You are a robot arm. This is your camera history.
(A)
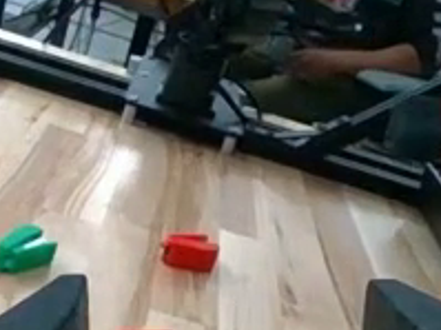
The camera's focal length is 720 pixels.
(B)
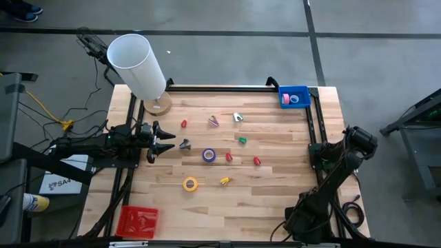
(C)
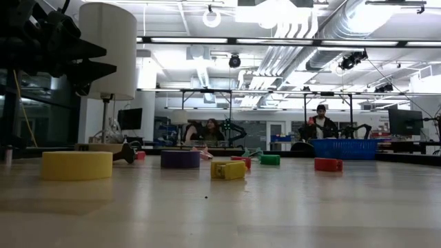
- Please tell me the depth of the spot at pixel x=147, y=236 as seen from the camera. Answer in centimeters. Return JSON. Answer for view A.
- {"result_cm": 54.9}
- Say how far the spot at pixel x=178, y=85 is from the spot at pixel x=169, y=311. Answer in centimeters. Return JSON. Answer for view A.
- {"result_cm": 36.9}
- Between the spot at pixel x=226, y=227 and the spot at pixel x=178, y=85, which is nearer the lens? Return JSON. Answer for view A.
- {"result": "spot at pixel x=226, y=227"}
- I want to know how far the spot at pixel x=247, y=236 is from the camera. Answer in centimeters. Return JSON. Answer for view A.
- {"result_cm": 60.9}
